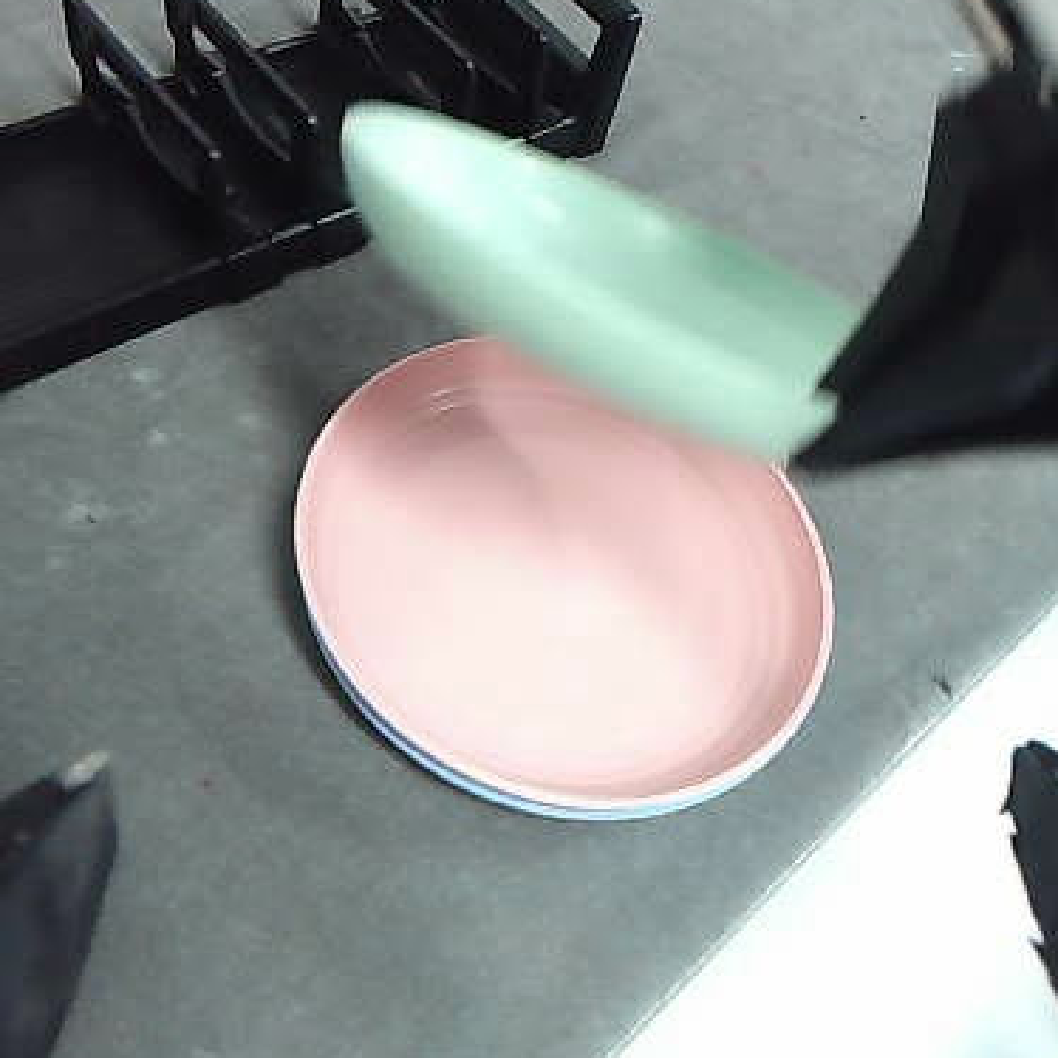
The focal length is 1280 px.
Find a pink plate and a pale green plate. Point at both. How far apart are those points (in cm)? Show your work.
Pink plate: pixel (564, 592), depth ≈ 48.1 cm
Pale green plate: pixel (578, 309), depth ≈ 34.7 cm
Offset across the image ≈ 8.9 cm
Depth offset = 48.1 - 34.7 = 13.4 cm
Total distance = sqrt(offset across the image^2 + depth offset^2) = sqrt(8.9^2 + 13.4^2) = 16.1 cm
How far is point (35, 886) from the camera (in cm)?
10.6
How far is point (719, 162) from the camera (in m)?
0.662
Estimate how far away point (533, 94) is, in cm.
59.3
